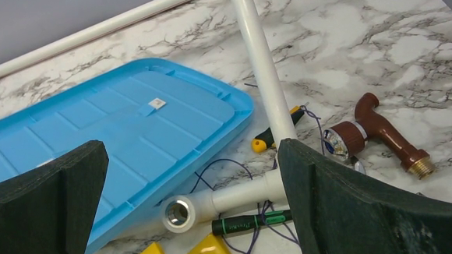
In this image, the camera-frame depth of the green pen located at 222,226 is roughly 33.0 centimetres.
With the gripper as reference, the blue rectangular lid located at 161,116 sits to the left.
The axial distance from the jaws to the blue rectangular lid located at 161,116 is 16.5 centimetres.
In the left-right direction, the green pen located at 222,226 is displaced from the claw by 2.6 centimetres right.
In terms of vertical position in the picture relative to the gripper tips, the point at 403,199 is further down.
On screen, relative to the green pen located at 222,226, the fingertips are higher.
